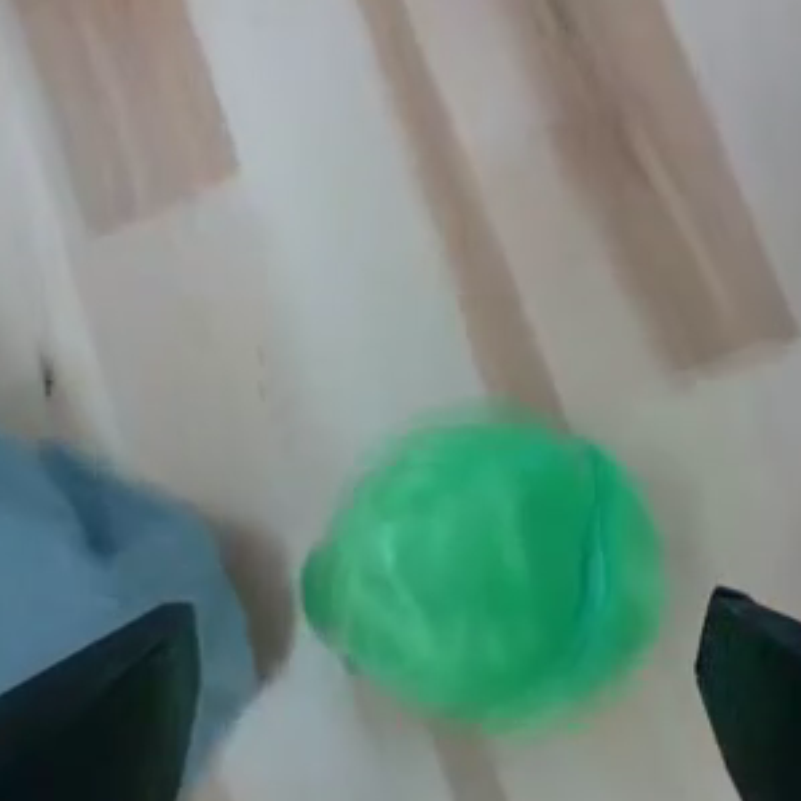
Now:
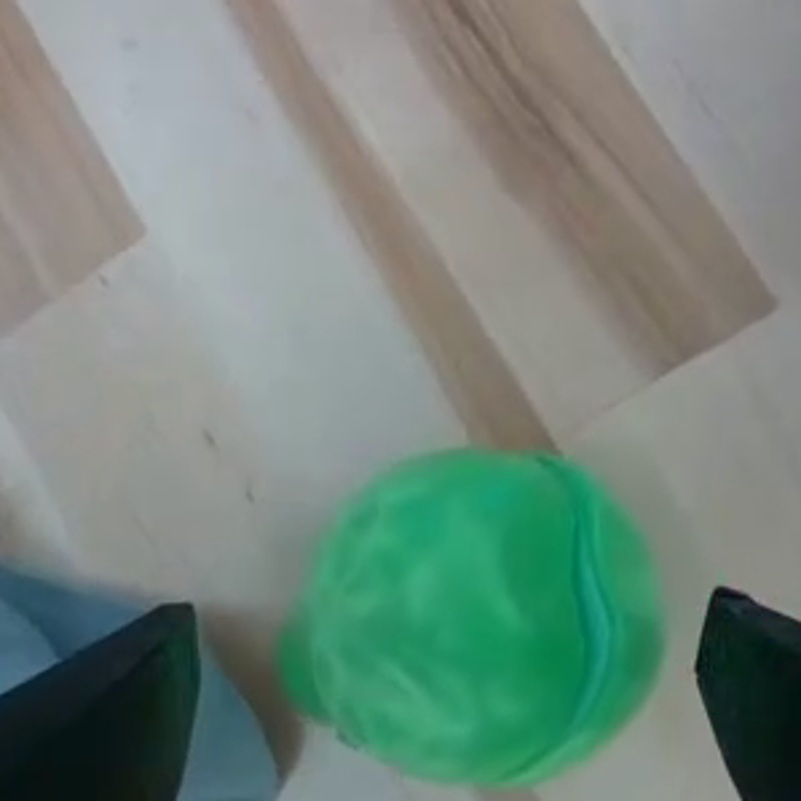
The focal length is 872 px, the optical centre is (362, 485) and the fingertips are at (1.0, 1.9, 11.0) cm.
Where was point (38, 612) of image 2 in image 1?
[76, 493]
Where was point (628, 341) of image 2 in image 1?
[652, 337]
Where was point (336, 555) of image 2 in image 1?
[373, 486]
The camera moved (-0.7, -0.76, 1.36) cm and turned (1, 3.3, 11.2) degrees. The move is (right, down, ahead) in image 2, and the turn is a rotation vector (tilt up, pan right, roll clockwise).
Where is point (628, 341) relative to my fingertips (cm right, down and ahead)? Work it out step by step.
Match in image 1: (652, 337)
Lens distortion: small
With the camera's turn undone = (652, 337) rotated by (-1, -3.3, -11.2) degrees = (565, 307)
Disparity in x = 565 - 628 = -63 px
Pixels from centre = 565 - 362 = 203 px
Depth = (focal length * move right - pixels from centre * move ahead) / disparity = (872 * (-0.7) - 203 * 1.36) / (-63) = (-610.4 - 276.08) / (-63) = -886.48 / (-63) = 14.1 cm
Right of the camera = (x - centre x) * depth / focal length = (628 - 362) * 14.1 / 872 = 4.3 cm
Down from the camera = (y - centre y) * depth / focal length = (341 - 485) * 14.1 / 872 = -2.3 cm
From the fingertips = (right, down, depth) - fingertips = (4.3, -2.3, 14.1) - (1.0, 1.9, 11.0) = (3.3, -4.2, 3.1) cm
Between the fingers? no
